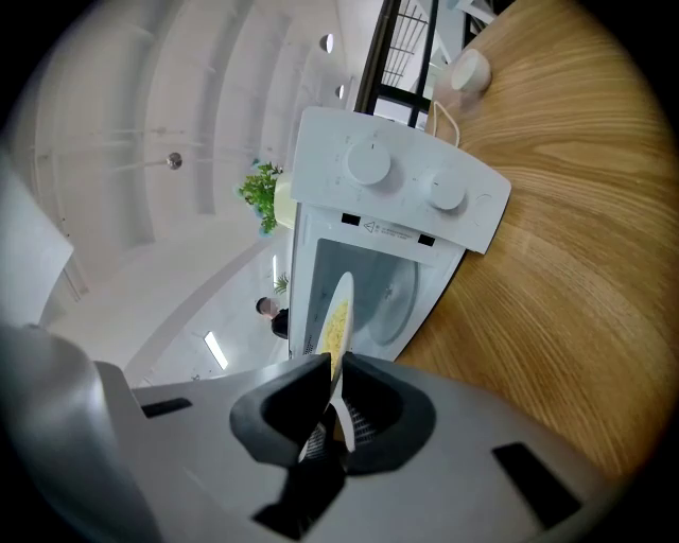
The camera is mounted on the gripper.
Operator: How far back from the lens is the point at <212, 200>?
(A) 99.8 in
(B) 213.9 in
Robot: A
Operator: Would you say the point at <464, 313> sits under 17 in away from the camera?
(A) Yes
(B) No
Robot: A
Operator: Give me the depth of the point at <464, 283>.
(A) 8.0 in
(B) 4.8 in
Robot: A
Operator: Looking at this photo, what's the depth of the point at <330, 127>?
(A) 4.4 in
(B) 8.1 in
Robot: A
